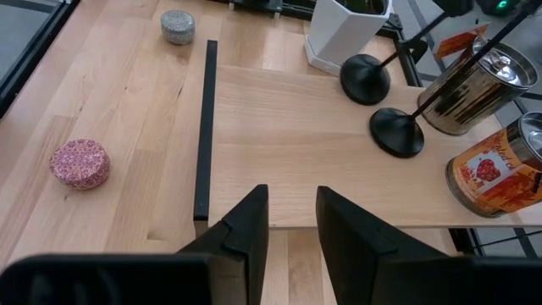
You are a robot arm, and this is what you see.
> Tapping the pink patterned disc on its right edge sends it which way, toward the centre or away from the centre of the image?
away from the centre
> If you had to point to where the pink patterned disc isn't, would you point right or left of centre?
right
